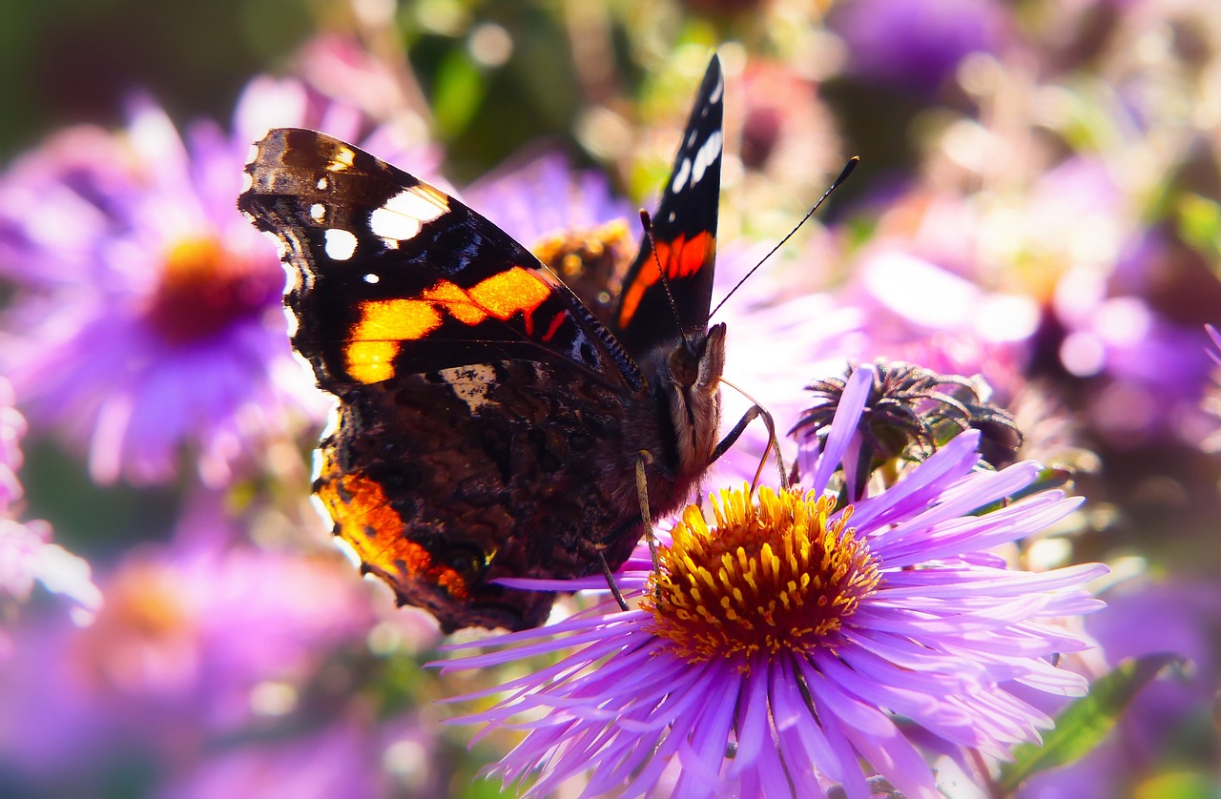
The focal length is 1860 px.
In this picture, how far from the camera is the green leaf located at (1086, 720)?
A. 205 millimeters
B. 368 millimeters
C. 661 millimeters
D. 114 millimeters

D

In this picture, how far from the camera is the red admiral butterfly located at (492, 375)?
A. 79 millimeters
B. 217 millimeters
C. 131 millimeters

C

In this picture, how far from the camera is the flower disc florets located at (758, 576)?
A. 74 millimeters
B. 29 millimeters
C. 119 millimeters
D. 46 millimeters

C

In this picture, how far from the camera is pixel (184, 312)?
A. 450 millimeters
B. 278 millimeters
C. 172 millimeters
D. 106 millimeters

C

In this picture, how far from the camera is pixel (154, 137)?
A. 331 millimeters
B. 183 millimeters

B

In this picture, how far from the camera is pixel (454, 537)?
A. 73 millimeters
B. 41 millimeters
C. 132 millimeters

C

